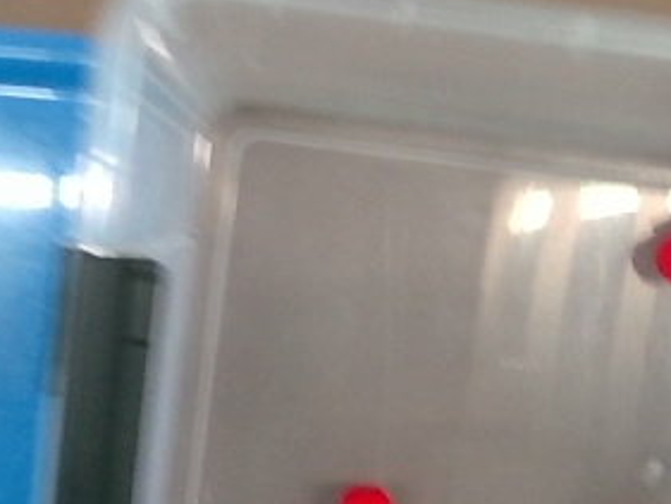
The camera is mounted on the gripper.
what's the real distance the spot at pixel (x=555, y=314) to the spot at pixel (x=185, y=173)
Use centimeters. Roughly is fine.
~21 centimeters.
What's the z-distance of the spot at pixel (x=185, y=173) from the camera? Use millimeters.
~452 millimeters.
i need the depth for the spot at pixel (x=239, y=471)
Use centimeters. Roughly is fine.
~49 centimeters.
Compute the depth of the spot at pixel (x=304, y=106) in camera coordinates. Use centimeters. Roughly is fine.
~47 centimeters.
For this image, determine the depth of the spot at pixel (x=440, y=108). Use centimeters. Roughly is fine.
~44 centimeters.
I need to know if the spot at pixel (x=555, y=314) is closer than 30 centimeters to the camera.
No.
